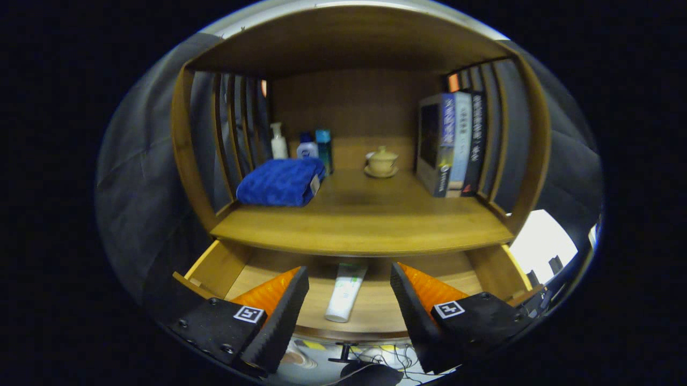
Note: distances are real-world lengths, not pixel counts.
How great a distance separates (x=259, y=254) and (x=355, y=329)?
1.006 feet

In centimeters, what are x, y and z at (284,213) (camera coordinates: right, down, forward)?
(-12.8, 3.1, 33.7)

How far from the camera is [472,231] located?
24.4 cm

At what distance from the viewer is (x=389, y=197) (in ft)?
1.266

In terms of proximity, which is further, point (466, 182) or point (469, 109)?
point (466, 182)

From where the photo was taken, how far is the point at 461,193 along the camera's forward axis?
362 millimetres

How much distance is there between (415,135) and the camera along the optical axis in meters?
0.510

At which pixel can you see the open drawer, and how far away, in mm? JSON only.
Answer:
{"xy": [215, 266], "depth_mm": 251}

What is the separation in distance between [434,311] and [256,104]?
60.3 cm

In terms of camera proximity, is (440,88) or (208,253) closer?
(208,253)

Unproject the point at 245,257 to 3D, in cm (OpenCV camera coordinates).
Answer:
(-24.9, 15.9, 34.9)

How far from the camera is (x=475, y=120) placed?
270 millimetres

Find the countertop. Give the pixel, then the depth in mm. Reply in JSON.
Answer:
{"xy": [364, 220], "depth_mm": 305}

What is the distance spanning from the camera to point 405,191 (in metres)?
0.410

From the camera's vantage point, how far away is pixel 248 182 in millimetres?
365

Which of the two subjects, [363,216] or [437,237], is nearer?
[437,237]

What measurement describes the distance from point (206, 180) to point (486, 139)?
0.639 metres

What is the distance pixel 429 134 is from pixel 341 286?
436mm

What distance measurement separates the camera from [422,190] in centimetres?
41.5
